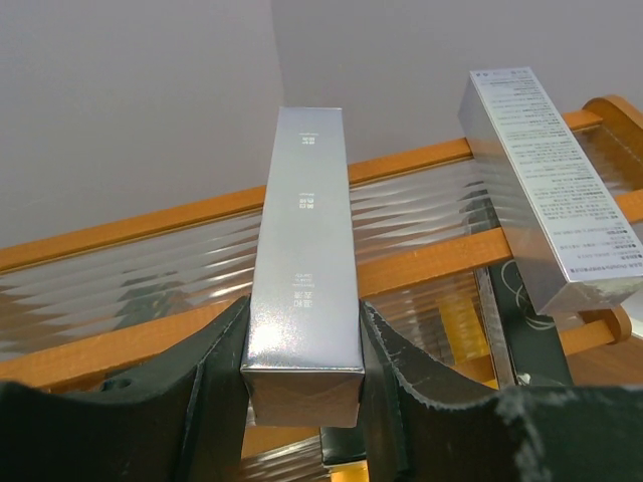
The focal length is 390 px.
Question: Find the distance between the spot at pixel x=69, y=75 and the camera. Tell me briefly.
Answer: The depth of the spot at pixel x=69, y=75 is 33.1 cm.

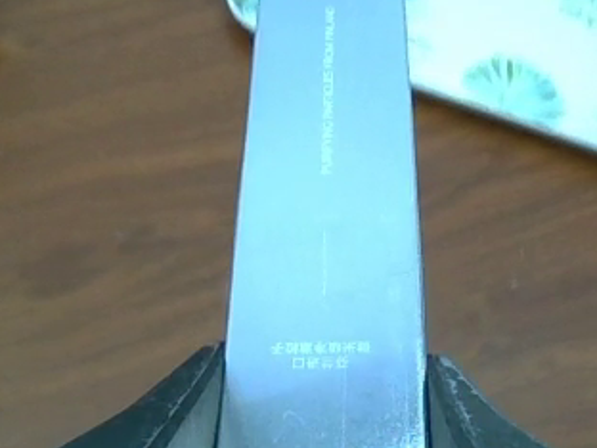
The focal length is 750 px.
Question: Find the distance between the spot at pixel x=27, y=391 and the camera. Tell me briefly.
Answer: The depth of the spot at pixel x=27, y=391 is 37.7 cm.

